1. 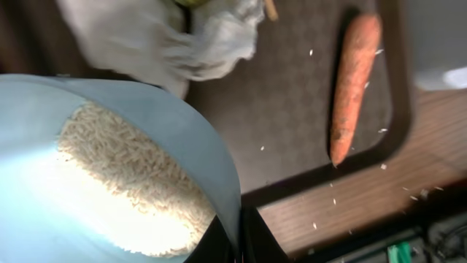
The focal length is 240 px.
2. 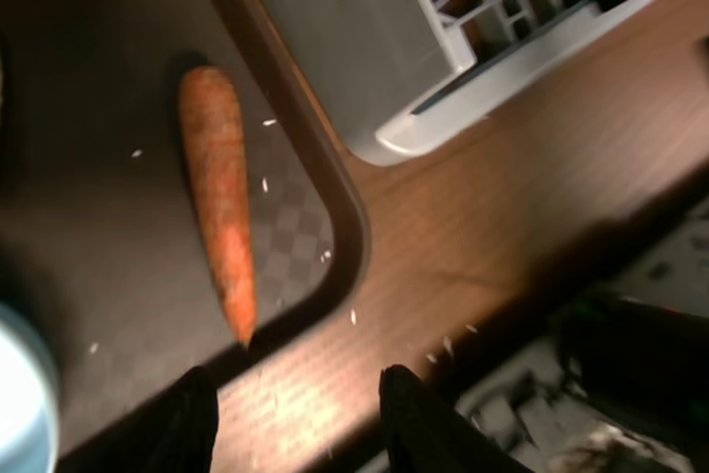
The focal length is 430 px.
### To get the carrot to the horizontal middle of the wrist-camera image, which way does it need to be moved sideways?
Right

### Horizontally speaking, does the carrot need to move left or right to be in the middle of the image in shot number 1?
Left

